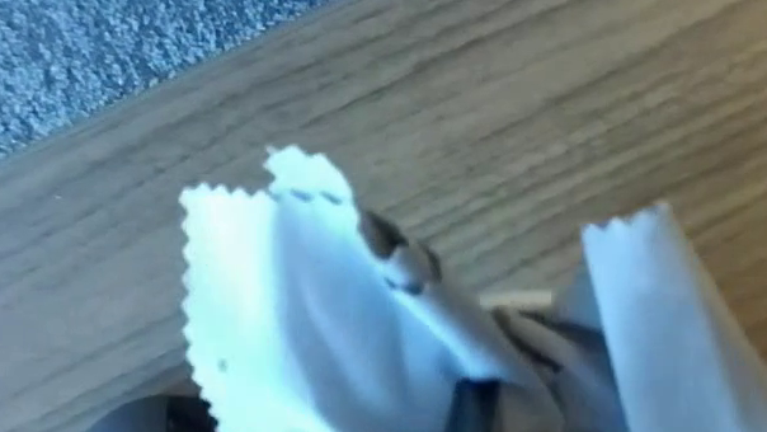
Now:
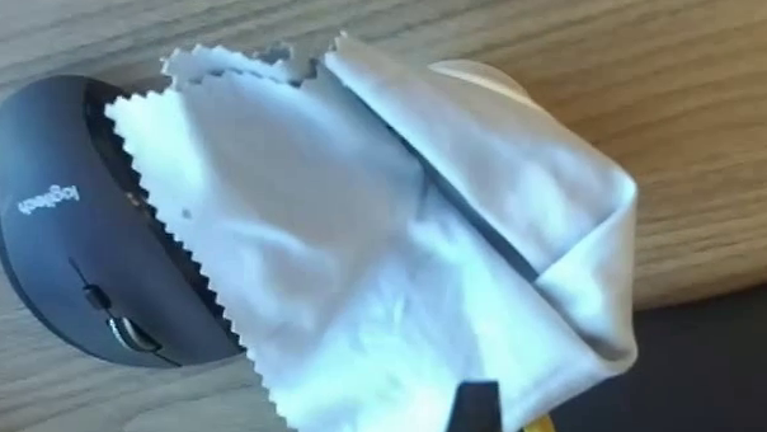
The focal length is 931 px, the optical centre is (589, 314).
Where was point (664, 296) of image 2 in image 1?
out of view
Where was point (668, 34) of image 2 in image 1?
out of view
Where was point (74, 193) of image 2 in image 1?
out of view
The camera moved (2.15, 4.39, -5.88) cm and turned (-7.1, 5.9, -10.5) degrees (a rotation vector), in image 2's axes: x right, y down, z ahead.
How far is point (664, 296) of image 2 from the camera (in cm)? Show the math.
In image 1: out of view, so can't triangulate
Estimated depth ~ 34.3 cm
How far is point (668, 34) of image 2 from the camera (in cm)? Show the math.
In image 1: out of view, so can't triangulate
Estimated depth ~ 30.7 cm
